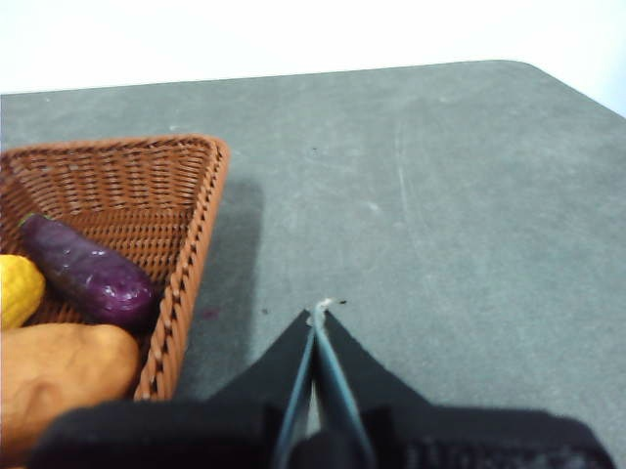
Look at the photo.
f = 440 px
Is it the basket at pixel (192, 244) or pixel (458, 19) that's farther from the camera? pixel (458, 19)
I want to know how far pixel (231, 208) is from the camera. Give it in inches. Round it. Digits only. 16
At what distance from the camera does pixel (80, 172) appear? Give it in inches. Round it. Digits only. 14
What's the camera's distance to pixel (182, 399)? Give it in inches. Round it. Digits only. 10
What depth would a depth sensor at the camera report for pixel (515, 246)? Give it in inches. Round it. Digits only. 13
